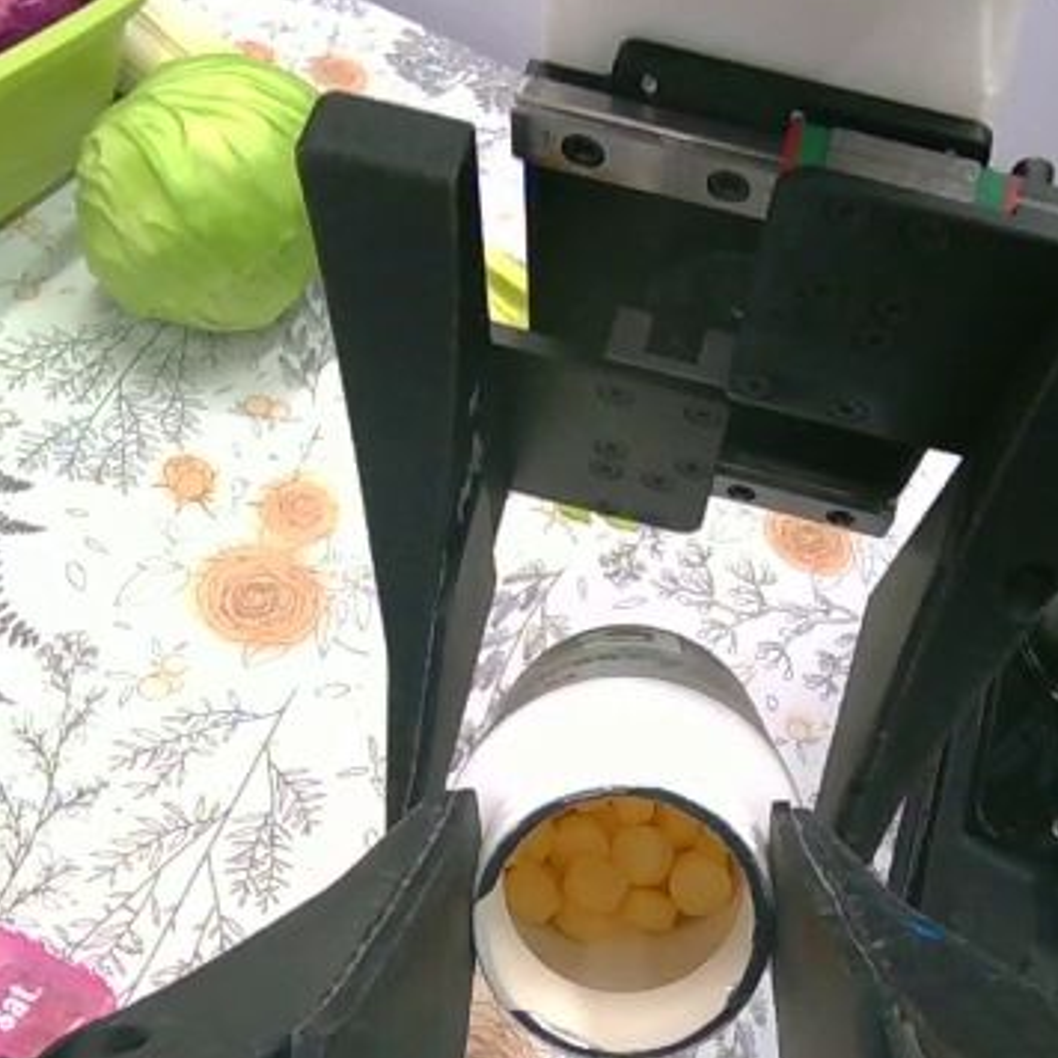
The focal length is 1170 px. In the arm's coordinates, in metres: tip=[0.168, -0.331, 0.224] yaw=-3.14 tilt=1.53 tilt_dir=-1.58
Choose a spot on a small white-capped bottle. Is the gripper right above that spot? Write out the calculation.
Small white-capped bottle: pixel (622, 774)
Where the gripper would land: (625, 829)
Error right in the picture ≈ -0.003 m
Error up in the picture ≈ 0.002 m
Picture right, in the arm's axes = (cos(yaw), sin(yaw)) = (cos(-3.14), sin(-3.14)) = (-1.000, -0.002)
Picture up, in the arm's axes = (-sin(yaw), cos(yaw)) = (0.002, -1.000)
Move = error right × picture right + error up × picture up = -0.003 × (-1.000, -0.002) + 0.002 × (0.002, -1.000) = (0.003, -0.002) m
New position = tip + move = (0.168, -0.331) + (0.003, -0.002) = (0.171, -0.333) m
Length of the move = √(0.003² + (-0.002)²) = 0.004 m
Lined up (within 0.02 m)? 0.004 < 0.02, so yes
